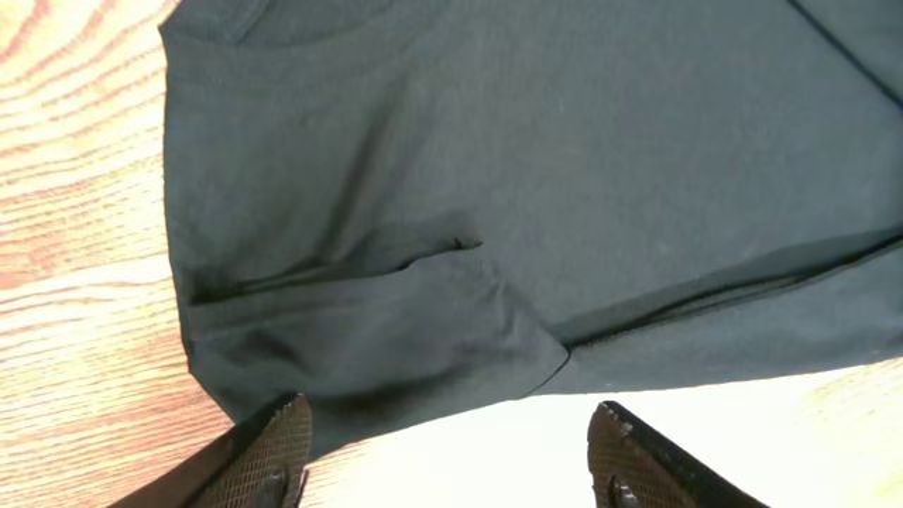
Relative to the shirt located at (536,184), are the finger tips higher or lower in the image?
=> Lower
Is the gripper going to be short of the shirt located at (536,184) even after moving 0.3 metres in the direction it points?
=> Nope
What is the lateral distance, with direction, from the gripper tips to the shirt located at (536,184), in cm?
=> 4.5 centimetres to the right
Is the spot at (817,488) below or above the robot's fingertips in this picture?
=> Below
